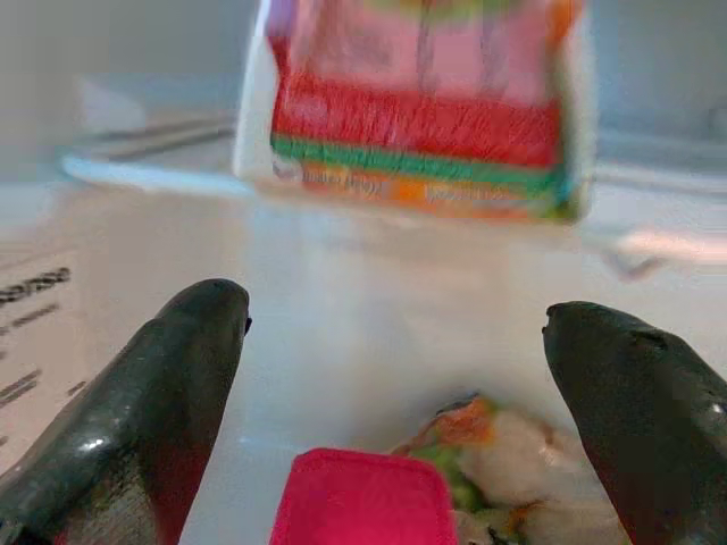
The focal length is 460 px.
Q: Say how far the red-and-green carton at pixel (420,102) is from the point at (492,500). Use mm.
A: 202 mm
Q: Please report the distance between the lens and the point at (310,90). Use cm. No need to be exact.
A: 8 cm
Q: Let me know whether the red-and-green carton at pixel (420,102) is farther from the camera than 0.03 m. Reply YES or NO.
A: YES
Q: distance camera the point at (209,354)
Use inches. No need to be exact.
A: 3 in
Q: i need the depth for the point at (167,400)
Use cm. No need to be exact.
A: 6 cm
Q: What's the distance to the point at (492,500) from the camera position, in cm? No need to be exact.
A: 22 cm
